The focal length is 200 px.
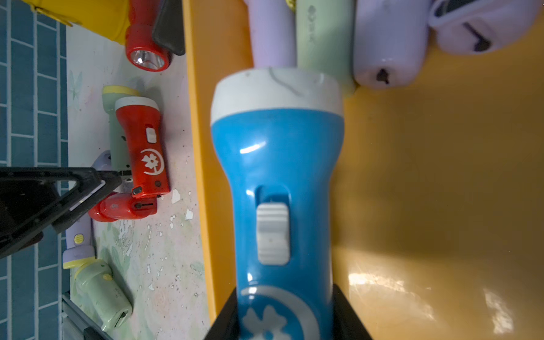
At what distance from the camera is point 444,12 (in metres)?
0.09

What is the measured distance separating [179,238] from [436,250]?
0.27 m

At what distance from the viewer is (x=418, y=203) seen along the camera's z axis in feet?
0.40

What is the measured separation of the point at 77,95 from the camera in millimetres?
542

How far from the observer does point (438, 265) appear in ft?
0.38

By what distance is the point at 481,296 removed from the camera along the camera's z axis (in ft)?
0.34

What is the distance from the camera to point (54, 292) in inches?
22.15

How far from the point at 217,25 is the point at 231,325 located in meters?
0.17

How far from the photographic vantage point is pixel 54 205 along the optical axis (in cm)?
17.3

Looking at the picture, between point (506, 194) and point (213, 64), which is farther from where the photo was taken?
point (213, 64)

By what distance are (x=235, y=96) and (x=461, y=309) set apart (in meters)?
0.16

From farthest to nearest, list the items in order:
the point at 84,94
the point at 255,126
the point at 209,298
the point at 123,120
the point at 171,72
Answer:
the point at 84,94, the point at 171,72, the point at 123,120, the point at 209,298, the point at 255,126

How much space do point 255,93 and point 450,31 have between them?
0.10 m

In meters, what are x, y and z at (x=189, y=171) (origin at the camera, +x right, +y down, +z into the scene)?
(-0.103, 0.002, 0.266)

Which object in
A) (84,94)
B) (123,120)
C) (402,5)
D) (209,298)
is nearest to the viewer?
(402,5)

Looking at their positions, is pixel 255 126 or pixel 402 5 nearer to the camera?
pixel 255 126

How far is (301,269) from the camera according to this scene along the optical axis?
0.06 m

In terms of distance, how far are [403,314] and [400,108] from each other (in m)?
0.12

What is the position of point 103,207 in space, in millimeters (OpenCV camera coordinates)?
(-247, 51, 312)

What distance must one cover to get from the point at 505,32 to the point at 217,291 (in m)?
0.18

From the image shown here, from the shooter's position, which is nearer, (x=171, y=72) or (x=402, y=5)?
(x=402, y=5)

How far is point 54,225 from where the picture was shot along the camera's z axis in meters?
0.20

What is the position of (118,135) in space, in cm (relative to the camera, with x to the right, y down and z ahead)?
(-21.5, -4.5, 30.1)
